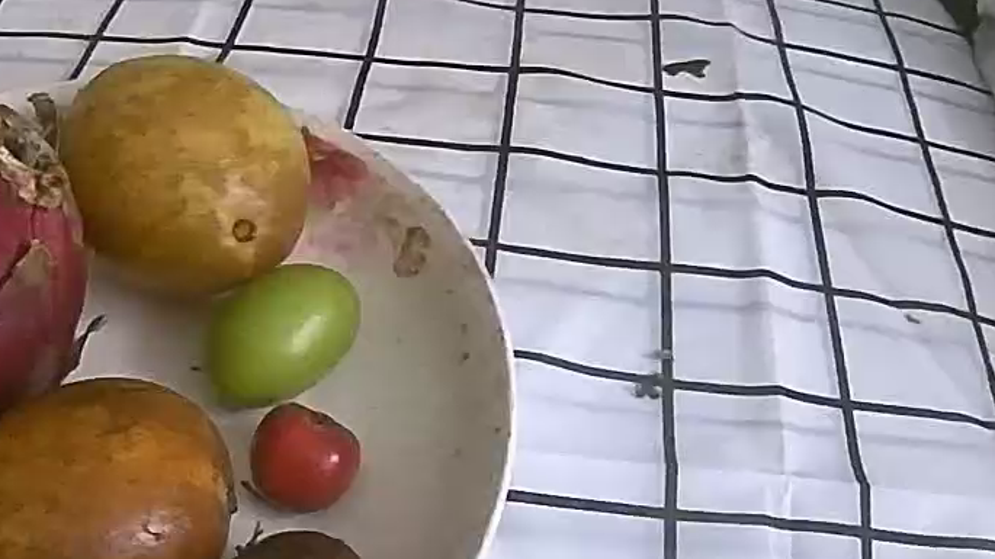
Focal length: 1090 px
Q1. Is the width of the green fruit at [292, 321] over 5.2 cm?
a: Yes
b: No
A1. b

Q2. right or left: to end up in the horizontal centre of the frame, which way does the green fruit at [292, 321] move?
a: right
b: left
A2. a

